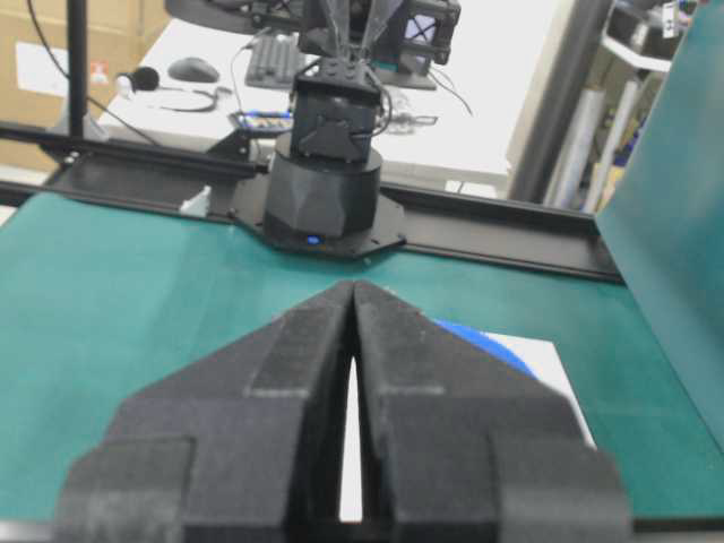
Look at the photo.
- 3D dist the surface at <429, 290> to the surface at <157, 306>: 25.7 centimeters
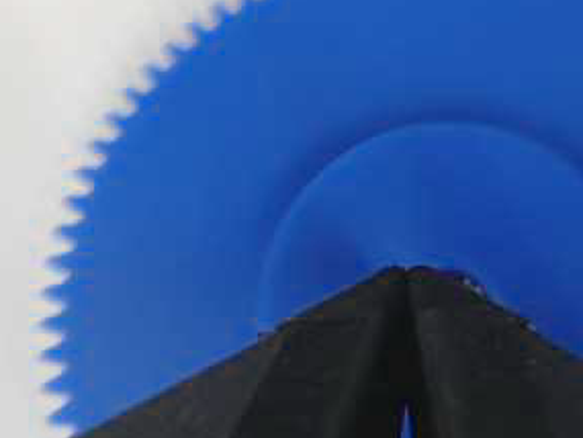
- 3D dist the surface at <74, 109> to the surface at <361, 19>: 5.4 centimeters
